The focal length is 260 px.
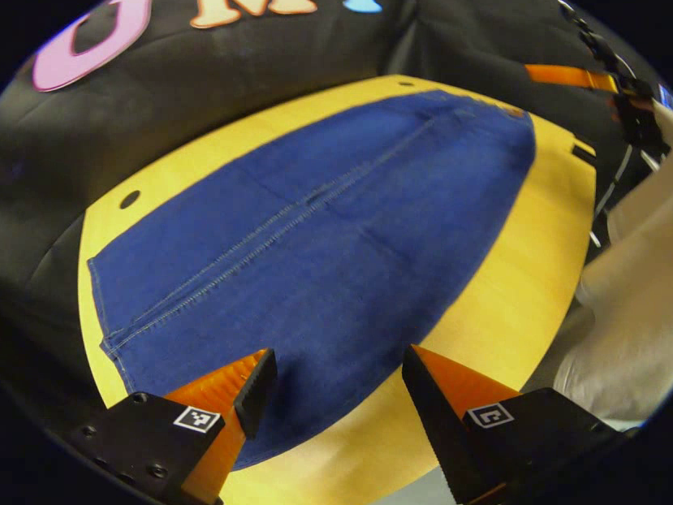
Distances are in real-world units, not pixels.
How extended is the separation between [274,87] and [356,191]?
1.401 ft

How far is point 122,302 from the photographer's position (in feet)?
0.66

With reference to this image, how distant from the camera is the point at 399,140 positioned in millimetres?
345

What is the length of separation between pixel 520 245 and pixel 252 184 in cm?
32.0

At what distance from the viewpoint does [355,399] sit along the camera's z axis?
6.05 inches

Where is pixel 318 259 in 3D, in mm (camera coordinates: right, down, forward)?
(-16, 7, 227)

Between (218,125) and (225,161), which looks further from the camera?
(218,125)

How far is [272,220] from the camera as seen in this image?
0.26 metres

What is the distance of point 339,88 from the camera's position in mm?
561

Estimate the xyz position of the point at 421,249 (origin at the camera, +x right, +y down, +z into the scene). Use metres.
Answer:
(0.077, -0.003, 0.225)

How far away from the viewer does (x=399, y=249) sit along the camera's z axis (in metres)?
0.23

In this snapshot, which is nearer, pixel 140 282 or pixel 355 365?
pixel 355 365

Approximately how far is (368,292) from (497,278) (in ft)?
0.40

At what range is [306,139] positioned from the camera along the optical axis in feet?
1.20

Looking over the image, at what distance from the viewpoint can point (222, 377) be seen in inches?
4.01

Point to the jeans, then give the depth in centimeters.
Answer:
(304, 252), 23.3 centimeters

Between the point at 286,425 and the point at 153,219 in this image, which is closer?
the point at 286,425

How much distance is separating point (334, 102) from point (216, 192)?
1.277 feet
